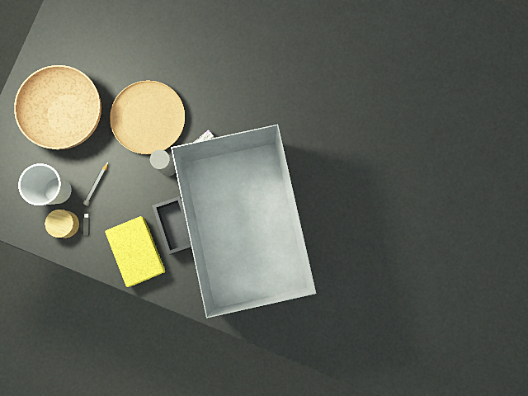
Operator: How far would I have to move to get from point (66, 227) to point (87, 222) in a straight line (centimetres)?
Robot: 4.0 cm
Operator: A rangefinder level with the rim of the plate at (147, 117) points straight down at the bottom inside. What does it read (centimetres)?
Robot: 1.4 cm
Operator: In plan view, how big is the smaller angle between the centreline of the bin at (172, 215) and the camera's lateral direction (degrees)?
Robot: 71 degrees
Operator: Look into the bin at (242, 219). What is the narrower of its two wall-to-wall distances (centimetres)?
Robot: 16.6 cm
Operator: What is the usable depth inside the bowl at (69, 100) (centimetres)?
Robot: 5.5 cm
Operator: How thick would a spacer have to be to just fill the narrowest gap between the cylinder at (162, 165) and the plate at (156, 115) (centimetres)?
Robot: 1.2 cm
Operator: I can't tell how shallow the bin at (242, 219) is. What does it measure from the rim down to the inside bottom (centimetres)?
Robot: 14.5 cm
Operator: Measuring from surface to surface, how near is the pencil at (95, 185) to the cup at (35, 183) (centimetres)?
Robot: 2.8 cm
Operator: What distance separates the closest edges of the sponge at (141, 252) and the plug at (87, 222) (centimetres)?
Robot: 3.6 cm
